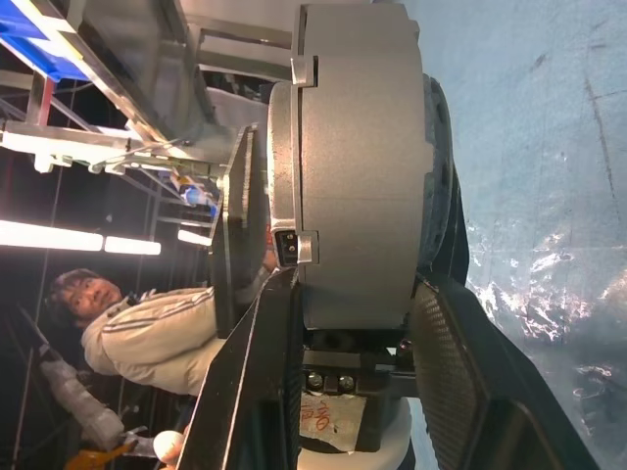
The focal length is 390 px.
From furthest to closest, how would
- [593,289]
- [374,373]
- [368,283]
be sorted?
1. [593,289]
2. [374,373]
3. [368,283]

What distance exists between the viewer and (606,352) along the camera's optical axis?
0.16 metres

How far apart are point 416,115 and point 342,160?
0.02 m

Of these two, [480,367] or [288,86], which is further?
[288,86]

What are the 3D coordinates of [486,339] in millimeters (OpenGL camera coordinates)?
(31, -18, -67)

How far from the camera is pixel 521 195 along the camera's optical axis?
0.22m

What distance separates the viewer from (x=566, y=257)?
0.18m

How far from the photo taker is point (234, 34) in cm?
96.2

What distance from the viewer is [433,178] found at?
0.256 ft

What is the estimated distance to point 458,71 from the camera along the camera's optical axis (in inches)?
12.78

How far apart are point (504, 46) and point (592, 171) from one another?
130 millimetres

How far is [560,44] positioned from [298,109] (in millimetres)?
205

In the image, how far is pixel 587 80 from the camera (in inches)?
7.34

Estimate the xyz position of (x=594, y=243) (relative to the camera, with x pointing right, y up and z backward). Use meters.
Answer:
(0.127, -0.003, -0.171)

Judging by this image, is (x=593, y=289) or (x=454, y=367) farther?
(x=593, y=289)

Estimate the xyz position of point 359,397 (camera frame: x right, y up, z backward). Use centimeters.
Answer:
(1.5, -4.7, -11.4)

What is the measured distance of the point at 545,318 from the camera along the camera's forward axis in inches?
7.59

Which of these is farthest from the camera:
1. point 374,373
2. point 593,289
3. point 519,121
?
point 519,121

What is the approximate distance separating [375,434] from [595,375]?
10.5 cm

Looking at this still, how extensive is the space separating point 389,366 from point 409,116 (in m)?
0.07

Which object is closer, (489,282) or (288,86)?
(288,86)

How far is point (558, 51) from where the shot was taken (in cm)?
20.7
